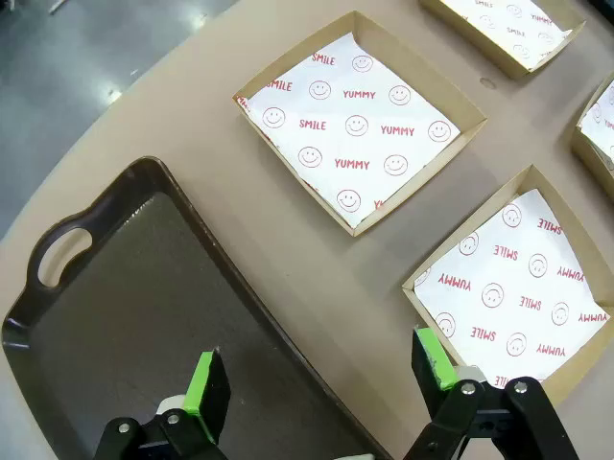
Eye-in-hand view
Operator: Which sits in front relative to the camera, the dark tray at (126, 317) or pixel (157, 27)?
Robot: The dark tray at (126, 317)
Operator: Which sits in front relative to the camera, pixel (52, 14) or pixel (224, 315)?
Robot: Pixel (224, 315)
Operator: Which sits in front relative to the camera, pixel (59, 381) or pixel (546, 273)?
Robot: Pixel (546, 273)
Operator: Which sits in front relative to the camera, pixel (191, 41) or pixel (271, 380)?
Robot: Pixel (271, 380)
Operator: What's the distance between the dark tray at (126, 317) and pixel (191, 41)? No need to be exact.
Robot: 274 millimeters
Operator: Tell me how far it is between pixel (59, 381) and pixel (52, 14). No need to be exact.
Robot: 2534 millimeters
